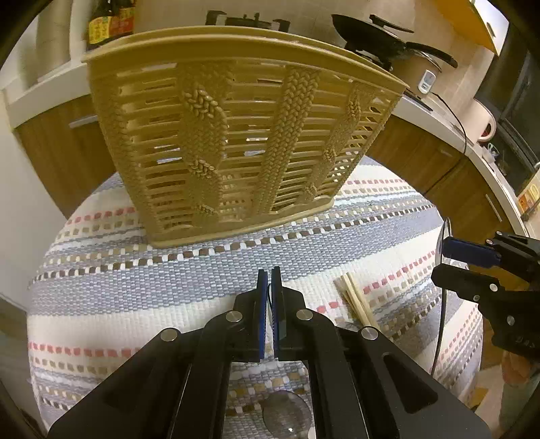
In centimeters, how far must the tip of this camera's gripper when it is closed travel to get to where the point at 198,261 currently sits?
5.9

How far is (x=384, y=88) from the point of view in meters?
0.09

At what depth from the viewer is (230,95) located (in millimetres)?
71

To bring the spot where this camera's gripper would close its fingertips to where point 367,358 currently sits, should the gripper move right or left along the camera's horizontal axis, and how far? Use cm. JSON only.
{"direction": "right", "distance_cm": 3.3}

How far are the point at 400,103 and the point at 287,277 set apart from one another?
42.7 centimetres

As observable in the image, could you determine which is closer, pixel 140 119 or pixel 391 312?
pixel 140 119

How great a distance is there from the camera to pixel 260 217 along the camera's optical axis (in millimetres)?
169

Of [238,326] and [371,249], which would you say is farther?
[371,249]

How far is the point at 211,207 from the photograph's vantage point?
0.13 metres

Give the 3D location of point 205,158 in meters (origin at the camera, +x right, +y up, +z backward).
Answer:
(-0.032, 0.032, -0.097)

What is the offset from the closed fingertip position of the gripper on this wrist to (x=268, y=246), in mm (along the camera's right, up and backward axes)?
(-1, 16, -41)

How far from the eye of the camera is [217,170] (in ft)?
0.35

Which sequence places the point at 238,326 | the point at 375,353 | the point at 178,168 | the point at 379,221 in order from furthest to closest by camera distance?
the point at 379,221 > the point at 178,168 > the point at 238,326 > the point at 375,353

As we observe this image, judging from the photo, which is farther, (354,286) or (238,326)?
(354,286)

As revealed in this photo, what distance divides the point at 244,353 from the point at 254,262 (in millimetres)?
97

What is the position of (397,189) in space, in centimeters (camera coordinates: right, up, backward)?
(18.8, 5.1, -26.4)

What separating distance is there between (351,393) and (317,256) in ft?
0.46

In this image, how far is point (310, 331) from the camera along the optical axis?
2.76 inches

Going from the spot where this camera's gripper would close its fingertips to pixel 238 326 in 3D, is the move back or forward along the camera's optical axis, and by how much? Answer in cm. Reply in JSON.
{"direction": "back", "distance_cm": 5.5}

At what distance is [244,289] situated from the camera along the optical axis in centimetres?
14.9

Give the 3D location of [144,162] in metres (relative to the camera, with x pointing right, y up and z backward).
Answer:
(-0.060, 0.030, -0.084)

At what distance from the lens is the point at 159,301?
0.13m

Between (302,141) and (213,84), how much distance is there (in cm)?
6.2

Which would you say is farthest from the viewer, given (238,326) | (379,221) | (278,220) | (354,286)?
(379,221)

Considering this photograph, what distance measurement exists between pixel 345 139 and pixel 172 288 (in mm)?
160

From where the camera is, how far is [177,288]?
0.449 feet

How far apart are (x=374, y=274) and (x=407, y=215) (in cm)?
12.0
